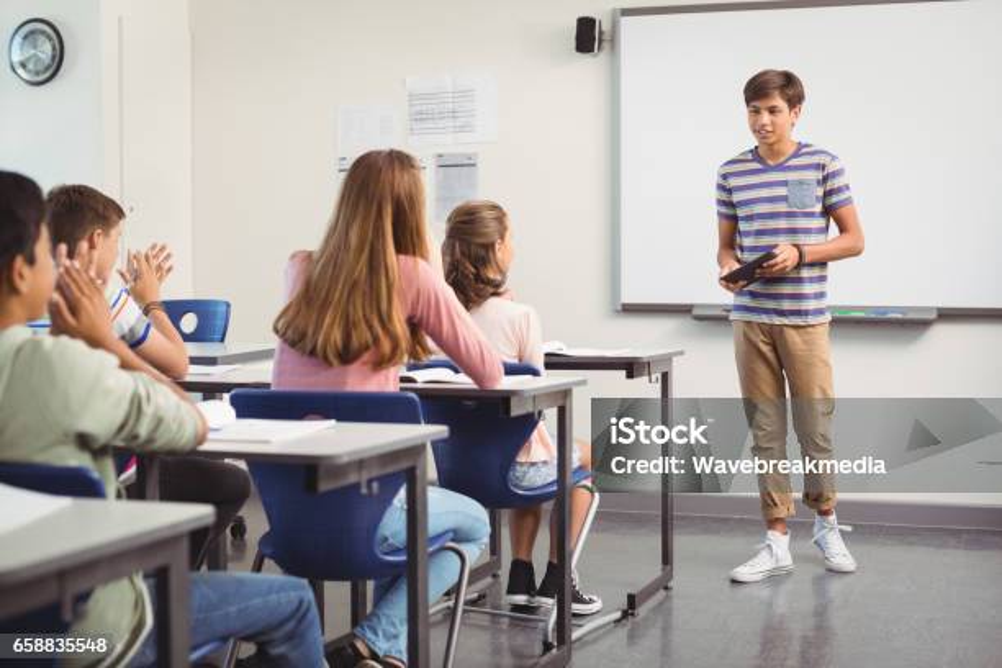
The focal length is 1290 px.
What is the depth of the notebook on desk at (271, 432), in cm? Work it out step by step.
Edges: (211, 430), (325, 429)
Real span: about 18.8 cm
Span in the image = sqrt((325 - 211)^2 + (430 - 429)^2) = 114 px
Depth = focal length * real span / span in the image = 1290 * 18.8 / 114 = 212.7 cm
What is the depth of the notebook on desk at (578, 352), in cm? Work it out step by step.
Edges: (542, 346), (628, 353)
Real span: about 26.3 cm
Span in the image = sqrt((628 - 542)^2 + (353 - 346)^2) = 86 px
Depth = focal length * real span / span in the image = 1290 * 26.3 / 86 = 394.5 cm
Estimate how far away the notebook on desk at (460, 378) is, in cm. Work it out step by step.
Edges: (403, 373), (538, 377)
Real span: about 32.9 cm
Span in the image = sqrt((538 - 403)^2 + (377 - 373)^2) = 135 px
Depth = focal length * real span / span in the image = 1290 * 32.9 / 135 = 314.4 cm
